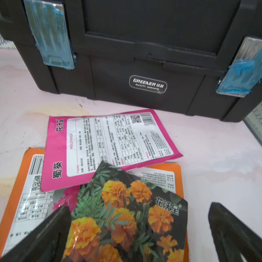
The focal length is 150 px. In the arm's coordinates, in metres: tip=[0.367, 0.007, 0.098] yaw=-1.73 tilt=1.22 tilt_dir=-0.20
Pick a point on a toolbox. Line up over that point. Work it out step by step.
Toolbox: pixel (148, 45)
Spot straight below the gripper: (131, 233)
Gap right in the picture ≈ 0.006 m
Gap up in the picture ≈ 0.171 m
Picture right, in the arm's axes = (cos(yaw), sin(yaw)) = (cos(-1.73), sin(-1.73)) = (-0.159, -0.987)
Picture up, in the arm's axes = (-sin(yaw), cos(yaw)) = (0.987, -0.159)
Move = gap right × picture right + gap up × picture up = 0.006 × (-0.159, -0.987) + 0.171 × (0.987, -0.159) = (0.168, -0.033) m
New position = tip + move = (0.367, 0.007) + (0.168, -0.033) = (0.535, -0.026) m
Length of the move = √(0.168² + (-0.033)²) = 0.171 m
Already lined up (within 0.02 m)? 0.171 ≥ 0.02, so no
